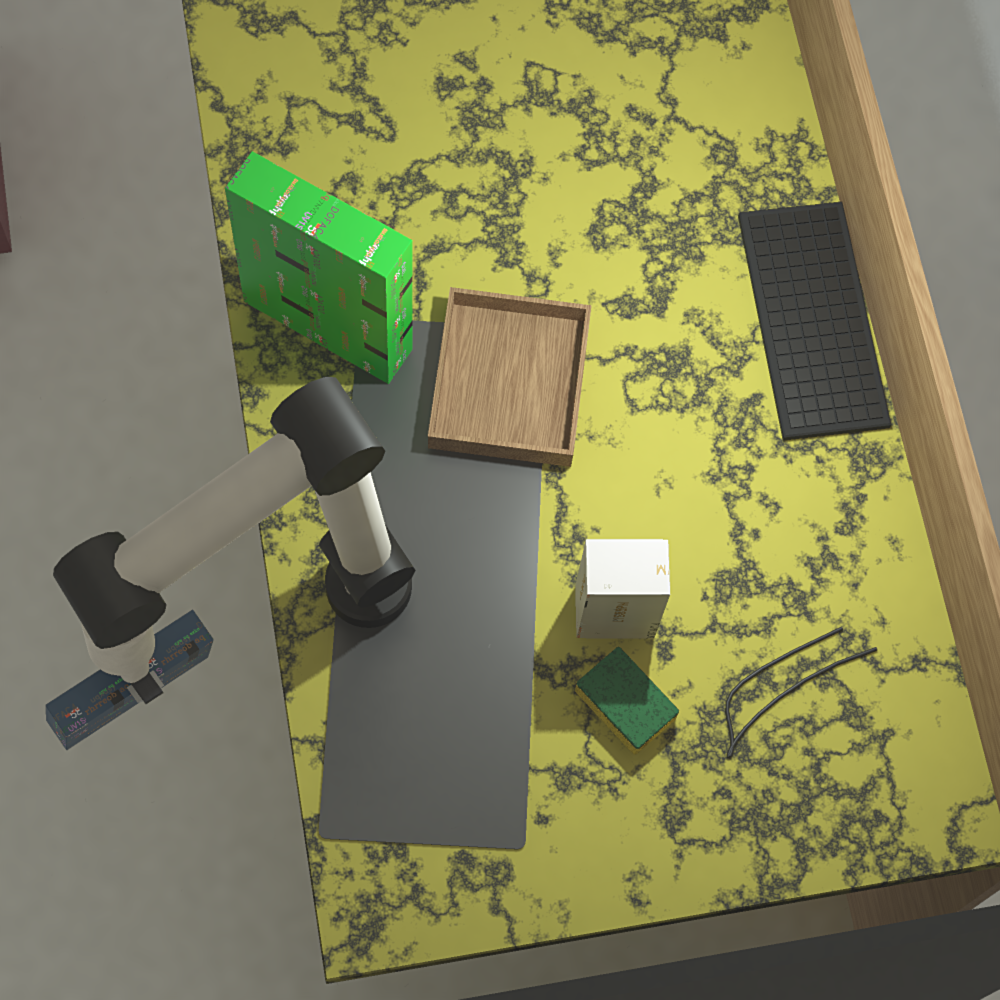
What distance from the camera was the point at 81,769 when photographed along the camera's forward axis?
3182mm

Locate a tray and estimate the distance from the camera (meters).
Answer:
[509, 377], 2.523 meters

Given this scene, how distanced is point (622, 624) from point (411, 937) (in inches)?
16.29

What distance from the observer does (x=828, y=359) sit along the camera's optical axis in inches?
99.79

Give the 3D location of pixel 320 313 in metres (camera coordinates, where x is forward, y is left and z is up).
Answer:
(2.443, 0.207, 0.215)

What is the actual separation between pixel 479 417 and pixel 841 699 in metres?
0.532

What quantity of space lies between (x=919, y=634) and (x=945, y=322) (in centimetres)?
118.2

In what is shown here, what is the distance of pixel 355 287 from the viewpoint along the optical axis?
2322mm

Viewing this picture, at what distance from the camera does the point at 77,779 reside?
125.04 inches

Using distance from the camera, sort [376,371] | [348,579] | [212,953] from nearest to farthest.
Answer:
[348,579] → [376,371] → [212,953]

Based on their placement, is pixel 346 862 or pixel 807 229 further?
pixel 807 229

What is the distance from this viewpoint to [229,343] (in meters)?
3.437

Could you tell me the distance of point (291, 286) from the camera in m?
2.422

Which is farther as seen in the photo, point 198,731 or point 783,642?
point 198,731

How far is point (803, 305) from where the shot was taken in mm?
2559

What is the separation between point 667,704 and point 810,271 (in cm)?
58.1

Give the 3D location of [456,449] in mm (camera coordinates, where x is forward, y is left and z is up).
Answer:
(2483, 51, 59)

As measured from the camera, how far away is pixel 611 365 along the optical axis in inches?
99.99
